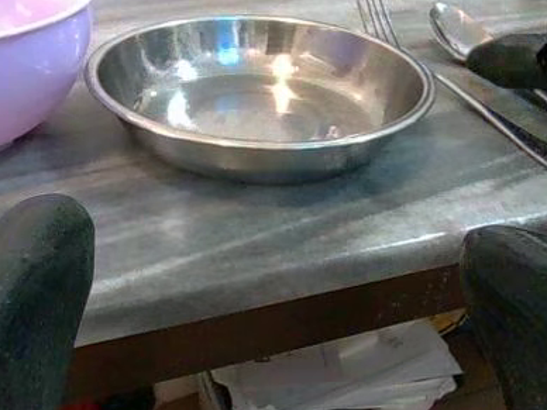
- measured depth of pixel (367,357): 76.0 cm.
- pixel (137,144) range from camera: 26.0 cm.
- pixel (333,354) rearward offset from pixel (537,254): 67.3 cm.
